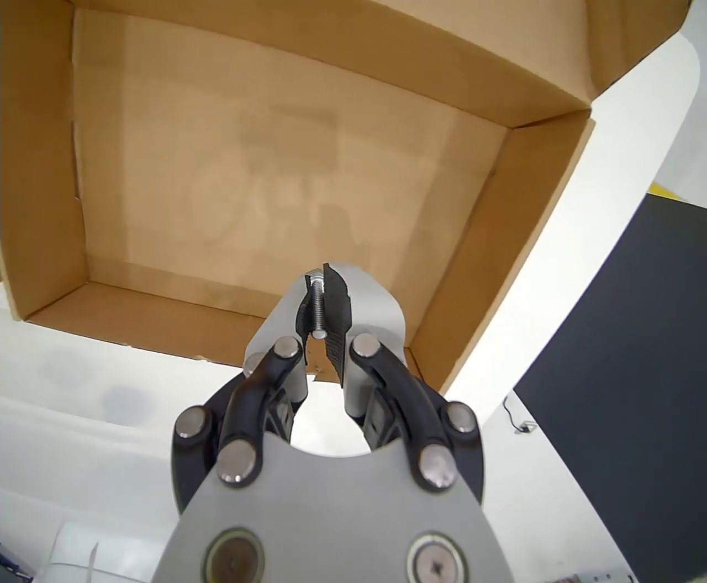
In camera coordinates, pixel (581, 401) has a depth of 0.53 metres.
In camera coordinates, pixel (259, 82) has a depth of 0.17 metres.
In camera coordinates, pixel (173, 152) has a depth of 0.19 metres.
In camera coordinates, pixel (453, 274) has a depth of 0.22 metres.
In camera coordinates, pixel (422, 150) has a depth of 0.19 metres.
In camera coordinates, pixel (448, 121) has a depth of 0.18 metres.
